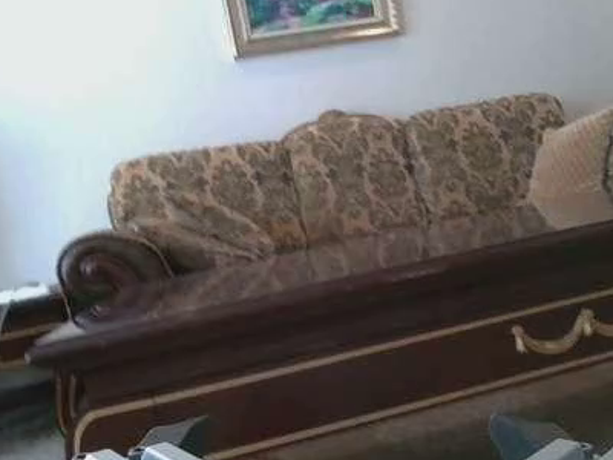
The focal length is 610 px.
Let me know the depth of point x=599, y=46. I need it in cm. Its depth is about 300 cm.
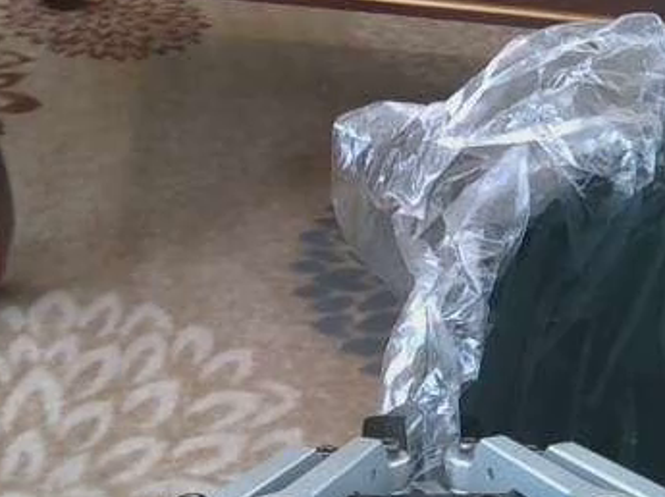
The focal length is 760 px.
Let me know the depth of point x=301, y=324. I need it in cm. Its depth is about 68 cm.
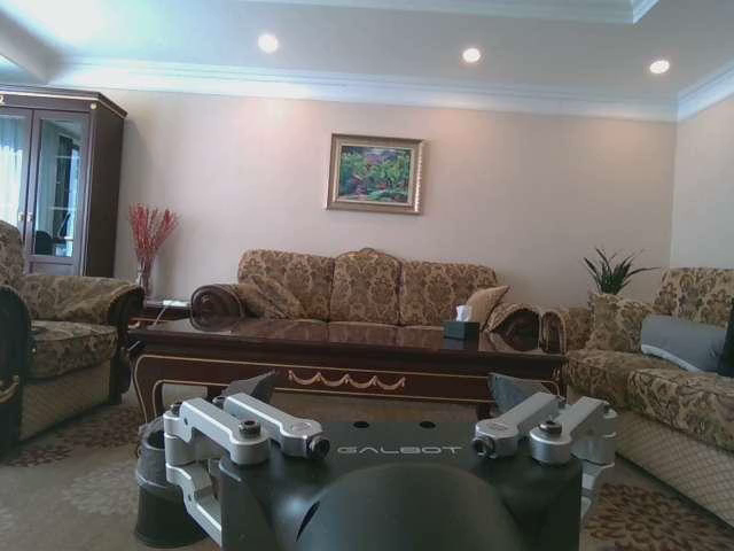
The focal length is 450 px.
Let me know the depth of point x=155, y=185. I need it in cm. Its depth is about 367 cm.
